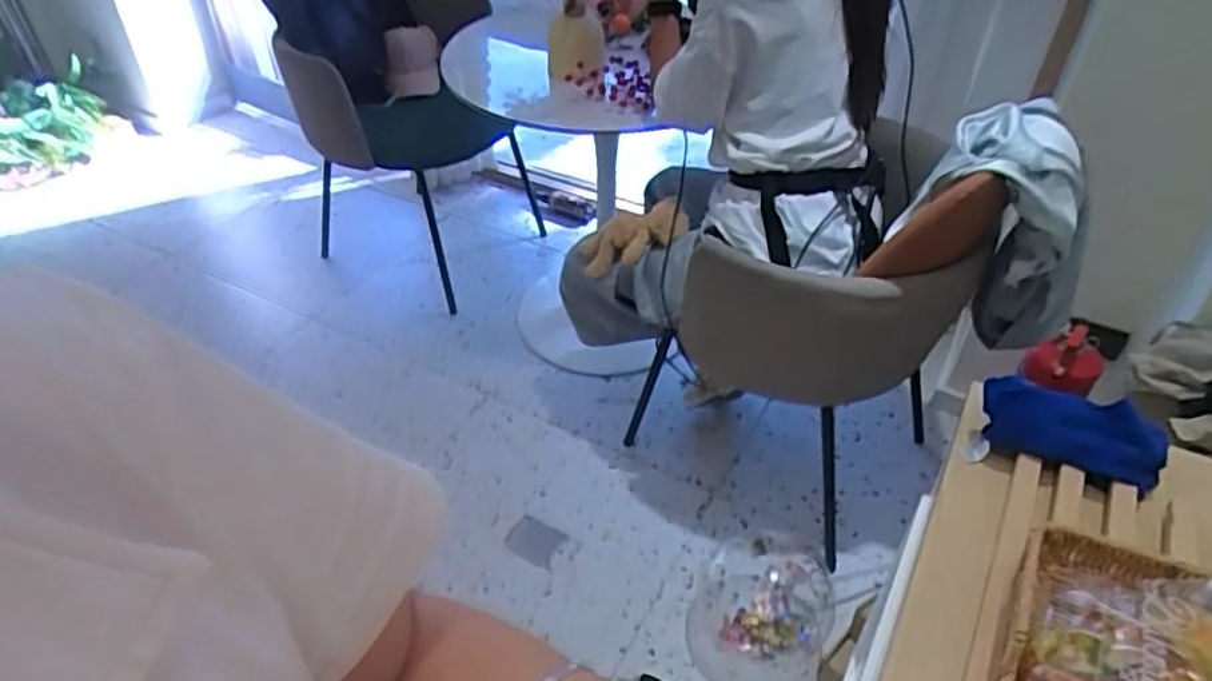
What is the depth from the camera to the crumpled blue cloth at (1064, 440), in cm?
72.7
